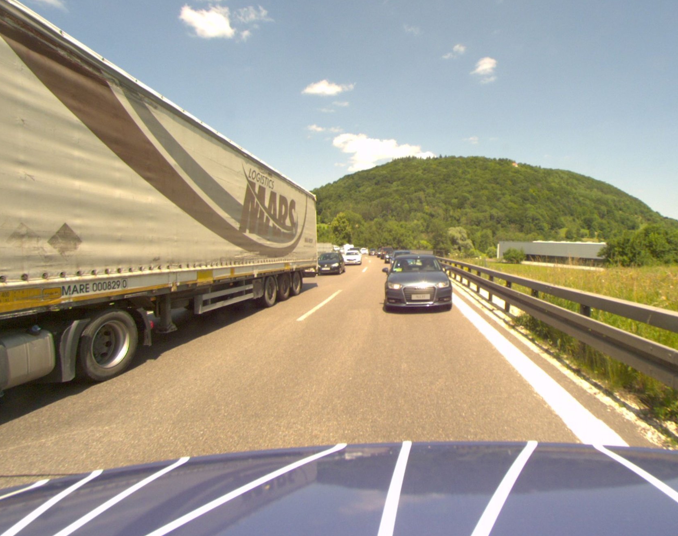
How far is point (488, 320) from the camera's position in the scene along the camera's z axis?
828 cm

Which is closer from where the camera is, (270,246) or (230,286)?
(230,286)

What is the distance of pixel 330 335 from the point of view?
768cm

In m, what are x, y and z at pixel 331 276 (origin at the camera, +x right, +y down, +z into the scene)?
(-0.24, 0.51, 24.05)

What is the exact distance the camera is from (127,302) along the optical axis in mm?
5696

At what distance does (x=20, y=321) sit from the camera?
4266 millimetres

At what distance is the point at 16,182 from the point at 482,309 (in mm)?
9117

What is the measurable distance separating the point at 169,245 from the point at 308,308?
5.26 m

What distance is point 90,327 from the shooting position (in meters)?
5.15

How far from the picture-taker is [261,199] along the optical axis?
1040 centimetres

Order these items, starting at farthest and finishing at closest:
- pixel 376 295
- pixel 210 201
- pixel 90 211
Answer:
pixel 376 295 > pixel 210 201 > pixel 90 211

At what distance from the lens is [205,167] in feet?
25.1

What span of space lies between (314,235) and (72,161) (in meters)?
11.3

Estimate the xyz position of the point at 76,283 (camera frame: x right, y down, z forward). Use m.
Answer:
(-2.90, 0.17, 4.88)

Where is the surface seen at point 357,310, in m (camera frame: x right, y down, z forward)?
(0.60, 1.17, 10.30)

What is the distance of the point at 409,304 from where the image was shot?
856 centimetres

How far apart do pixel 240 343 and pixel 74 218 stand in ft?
11.5

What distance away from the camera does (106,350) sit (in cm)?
571

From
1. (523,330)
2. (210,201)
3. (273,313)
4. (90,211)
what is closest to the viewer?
(90,211)

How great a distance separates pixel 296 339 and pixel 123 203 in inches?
143

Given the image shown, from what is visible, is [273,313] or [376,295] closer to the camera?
[273,313]

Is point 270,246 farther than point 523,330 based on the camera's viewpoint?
Yes

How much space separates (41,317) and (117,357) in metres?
1.32
